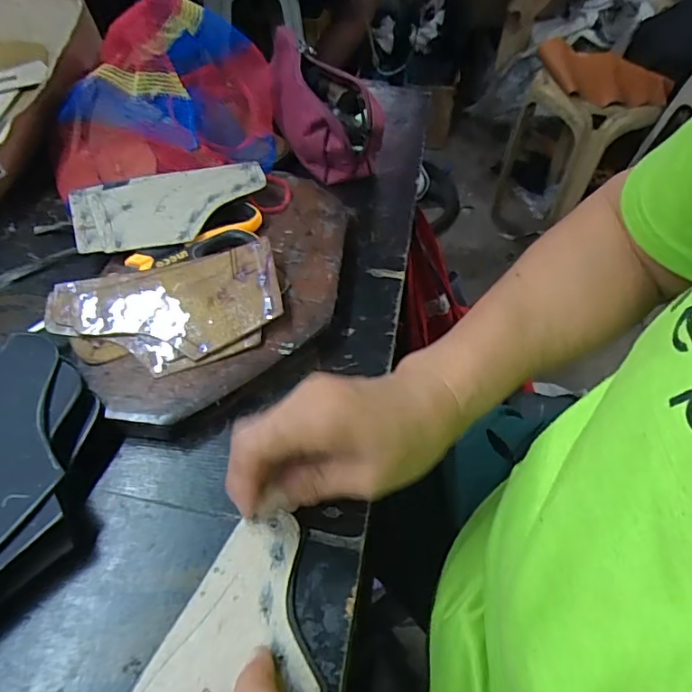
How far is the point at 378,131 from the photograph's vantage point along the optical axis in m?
0.47

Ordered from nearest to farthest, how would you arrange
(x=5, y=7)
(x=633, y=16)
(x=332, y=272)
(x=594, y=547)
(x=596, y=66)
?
(x=594, y=547) < (x=332, y=272) < (x=5, y=7) < (x=596, y=66) < (x=633, y=16)

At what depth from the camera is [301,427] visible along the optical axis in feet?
0.82

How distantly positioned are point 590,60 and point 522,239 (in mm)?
501

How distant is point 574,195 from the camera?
1.37 meters

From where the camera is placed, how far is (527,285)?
332 mm

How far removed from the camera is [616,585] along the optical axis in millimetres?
198

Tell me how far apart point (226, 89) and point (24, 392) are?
0.34 metres

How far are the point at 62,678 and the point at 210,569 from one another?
7.9cm

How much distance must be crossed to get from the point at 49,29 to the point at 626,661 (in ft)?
2.51

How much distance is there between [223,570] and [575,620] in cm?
17.1

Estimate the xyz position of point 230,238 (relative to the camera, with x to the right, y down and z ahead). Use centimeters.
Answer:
(-8.8, -8.3, 40.2)

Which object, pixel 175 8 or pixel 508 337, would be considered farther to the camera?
pixel 175 8

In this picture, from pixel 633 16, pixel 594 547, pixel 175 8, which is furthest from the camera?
pixel 633 16

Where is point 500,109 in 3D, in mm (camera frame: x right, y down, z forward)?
(515, -785, 1749)

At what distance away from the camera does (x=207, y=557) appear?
0.29 m

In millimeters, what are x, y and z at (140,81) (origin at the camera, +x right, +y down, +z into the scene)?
(-178, -229, 457)

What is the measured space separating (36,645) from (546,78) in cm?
142.0

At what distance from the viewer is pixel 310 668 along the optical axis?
0.25 m

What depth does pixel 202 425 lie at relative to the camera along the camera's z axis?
13.26 inches

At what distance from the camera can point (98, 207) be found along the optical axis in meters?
0.42

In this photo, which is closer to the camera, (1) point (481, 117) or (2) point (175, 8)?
(2) point (175, 8)

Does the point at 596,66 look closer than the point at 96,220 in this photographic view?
No
